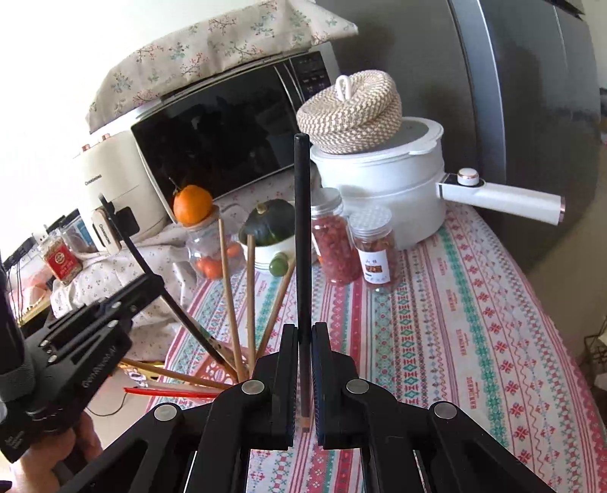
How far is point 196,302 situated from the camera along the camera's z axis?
20.15 inches

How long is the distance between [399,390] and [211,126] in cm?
57.6

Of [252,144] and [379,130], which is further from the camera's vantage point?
[252,144]

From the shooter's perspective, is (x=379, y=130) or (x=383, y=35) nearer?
(x=379, y=130)

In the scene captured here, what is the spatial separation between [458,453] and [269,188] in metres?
0.66

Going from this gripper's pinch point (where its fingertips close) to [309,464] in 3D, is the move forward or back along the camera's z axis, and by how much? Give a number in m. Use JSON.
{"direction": "forward", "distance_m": 0.100}

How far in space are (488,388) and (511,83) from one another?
1.693 ft

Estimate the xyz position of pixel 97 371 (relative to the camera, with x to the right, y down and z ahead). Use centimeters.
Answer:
(-10.6, 6.0, 10.3)

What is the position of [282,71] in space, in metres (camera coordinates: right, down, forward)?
(-0.047, -0.395, 0.501)

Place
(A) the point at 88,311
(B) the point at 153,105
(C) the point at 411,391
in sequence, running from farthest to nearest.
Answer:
(B) the point at 153,105 > (C) the point at 411,391 > (A) the point at 88,311

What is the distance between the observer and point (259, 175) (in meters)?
0.61

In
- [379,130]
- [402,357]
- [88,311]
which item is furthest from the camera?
[379,130]

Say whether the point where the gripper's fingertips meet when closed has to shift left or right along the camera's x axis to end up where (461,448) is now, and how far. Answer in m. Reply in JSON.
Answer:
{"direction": "right", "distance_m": 0.038}

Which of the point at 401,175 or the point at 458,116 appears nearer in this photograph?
the point at 401,175

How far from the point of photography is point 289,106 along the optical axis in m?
0.56

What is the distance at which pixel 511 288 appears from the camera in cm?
31.4

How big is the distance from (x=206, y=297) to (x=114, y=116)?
410 mm

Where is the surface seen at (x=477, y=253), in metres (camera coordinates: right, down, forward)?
(0.284, -0.002, 0.393)

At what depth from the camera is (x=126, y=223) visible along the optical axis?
58.3 centimetres

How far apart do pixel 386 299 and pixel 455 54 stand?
1.588 ft

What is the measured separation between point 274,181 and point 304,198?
0.58 metres

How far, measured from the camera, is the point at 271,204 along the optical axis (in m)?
0.50

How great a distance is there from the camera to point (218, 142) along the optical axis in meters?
0.54

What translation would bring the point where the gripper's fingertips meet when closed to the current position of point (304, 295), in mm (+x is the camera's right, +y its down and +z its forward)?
(-1, -19, -15)

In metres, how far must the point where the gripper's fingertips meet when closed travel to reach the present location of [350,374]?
0.05

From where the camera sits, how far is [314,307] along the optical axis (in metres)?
0.42

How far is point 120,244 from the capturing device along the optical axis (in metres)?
0.56
